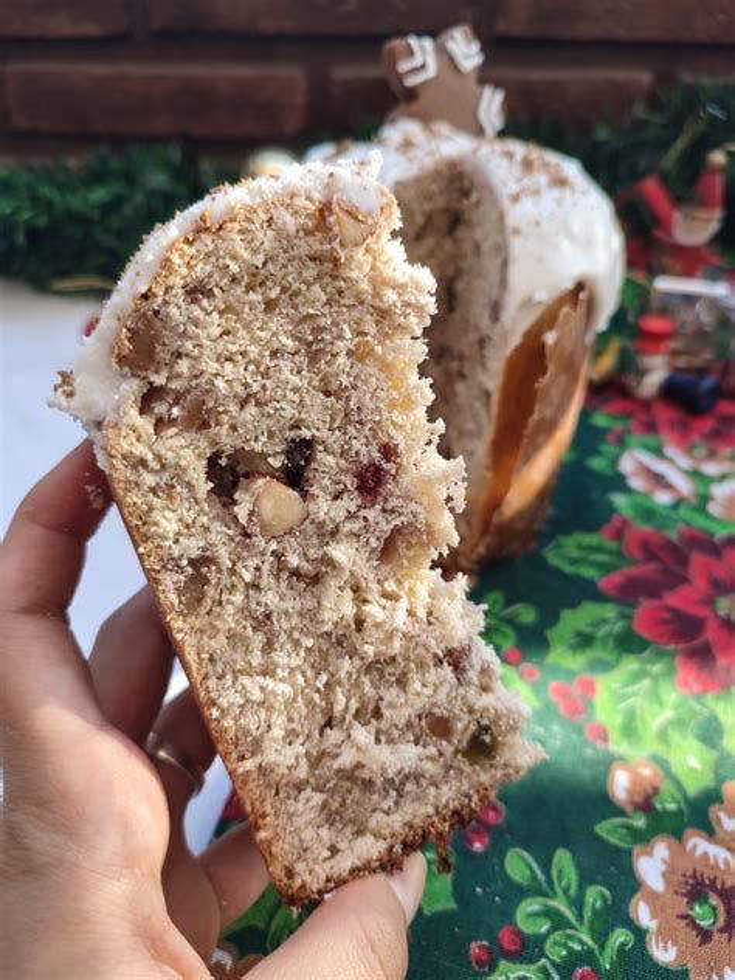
- Tell me how far into the scene point [431, 101] sits, measured from the camera. [inches] Reply in plain English.
- In this image, the depth of point [431, 101] is roughly 15.8 inches.
- From the camera's point of view, which is nearer: the gingerbread man cookie located at [444, 81] or the christmas ornament located at [681, 220]? Reply in plain English.
- Of the gingerbread man cookie located at [444, 81] and the christmas ornament located at [681, 220], the camera is closer to the gingerbread man cookie.
- Let me know the depth of the dried fruit piece located at [349, 220]. [inches] Reply in plain English.
- In this image, the depth of the dried fruit piece located at [349, 220] is roughly 9.9 inches.
- Quick check: how far is the gingerbread man cookie located at [444, 81] from the christmas ornament located at [681, 220], in inches? Reply in plain English.
- The direct distance between the gingerbread man cookie located at [444, 81] and the christmas ornament located at [681, 220] works out to 5.0 inches.
- Say the depth of point [44, 507]. [inches] Reply in plain English.
- Relative to the camera, point [44, 507] sits at a depth of 11.2 inches.
- what depth is point [633, 518] at
[inches] Reply in plain English.
- The scene depth at point [633, 518] is 16.5 inches.
- Depth reading at point [658, 41], in inches? Reply in plain English.
- Point [658, 41] lies at roughly 21.5 inches from the camera.
- Distance of the dried fruit piece located at [349, 220] relative to point [431, 101], in inches? Reply in plain English.
- The vector from point [431, 101] to the dried fruit piece located at [349, 220] has a length of 6.5 inches.
